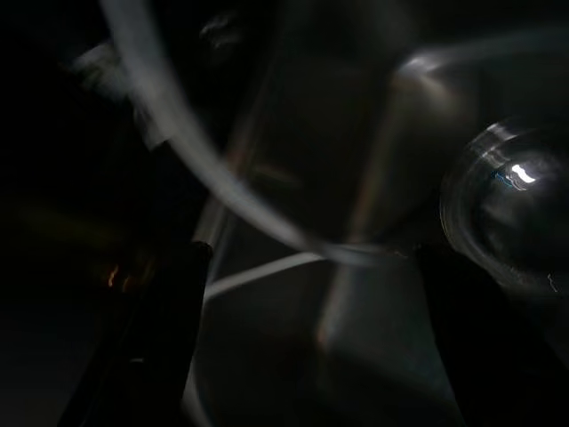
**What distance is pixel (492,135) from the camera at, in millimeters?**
327 millimeters.

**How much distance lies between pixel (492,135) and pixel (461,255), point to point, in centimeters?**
28.7 centimeters.

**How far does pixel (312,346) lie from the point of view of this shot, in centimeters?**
38.8 centimeters.

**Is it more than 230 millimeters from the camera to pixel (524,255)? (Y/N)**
Y.

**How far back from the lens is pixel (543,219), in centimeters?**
30.9 centimeters.

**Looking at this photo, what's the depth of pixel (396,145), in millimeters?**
390 millimeters.

